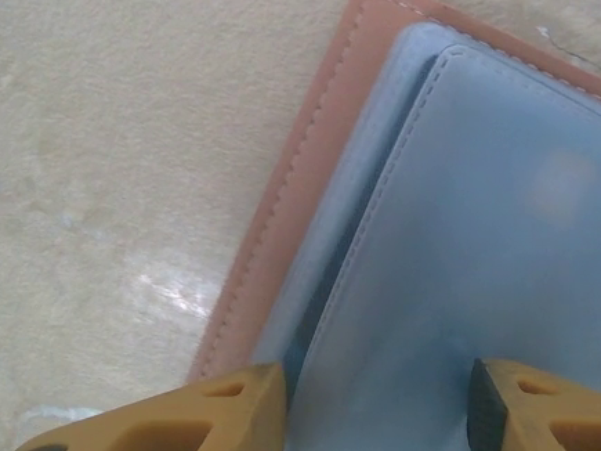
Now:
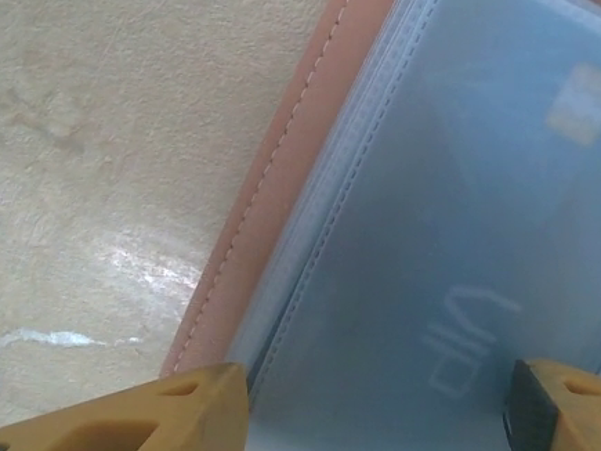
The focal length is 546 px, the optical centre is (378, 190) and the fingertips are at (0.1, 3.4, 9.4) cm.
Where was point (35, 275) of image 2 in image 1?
[53, 354]
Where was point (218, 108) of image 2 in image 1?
[225, 192]
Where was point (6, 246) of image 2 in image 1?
[25, 326]
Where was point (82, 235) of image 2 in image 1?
[98, 315]
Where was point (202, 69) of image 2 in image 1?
[209, 155]
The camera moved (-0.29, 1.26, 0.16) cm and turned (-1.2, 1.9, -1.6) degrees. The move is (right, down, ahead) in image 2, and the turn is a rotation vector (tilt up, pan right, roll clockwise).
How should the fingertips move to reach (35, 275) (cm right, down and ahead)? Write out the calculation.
In image 1: (53, 354)
Lens distortion: small
Corrected for the turn = (53, 354) rotated by (1.2, -1.9, 1.6) degrees = (26, 335)
Disparity in y = 335 - 275 = 60 px
Pixels from centre = 335 - 190 = 145 px
Depth = (focal length * move down - pixels from centre * move ahead) / disparity = (546 * 1.26 - 145 * 0.16) / 60 = (687.96 - 23.2) / 60 = 664.76 / 60 = 11.1 cm
Right of the camera = (x - centre x) * depth / focal length = (35 - 378) * 11.1 / 546 = -7.0 cm
Down from the camera = (y - centre y) * depth / focal length = (275 - 190) * 11.1 / 546 = 1.7 cm
Offset = (right, down, depth) - fingertips = (-7.0, 1.7, 11.1) - (0.1, 3.4, 9.4) = (-7.1, -1.7, 1.7) cm
Would closing now pinch that exact spot? no
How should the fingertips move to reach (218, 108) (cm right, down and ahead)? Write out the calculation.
In image 1: (225, 192)
Lens distortion: small
Corrected for the turn = (225, 192) rotated by (1.2, -1.9, 1.6) degrees = (205, 176)
Disparity in y = 176 - 108 = 68 px
Pixels from centre = 176 - 190 = -14 px
Depth = (focal length * move down - pixels from centre * move ahead) / disparity = (546 * 1.26 - (-14) * 0.16) / 68 = (687.96 - (-2.24)) / 68 = 690.2 / 68 = 10.2 cm
Right of the camera = (x - centre x) * depth / focal length = (218 - 378) * 10.2 / 546 = -3.0 cm
Down from the camera = (y - centre y) * depth / focal length = (108 - 190) * 10.2 / 546 = -1.5 cm
Offset = (right, down, depth) - fingertips = (-3.0, -1.5, 10.2) - (0.1, 3.4, 9.4) = (-3.1, -4.9, 0.8) cm
Would closing now pinch that exact spot? no
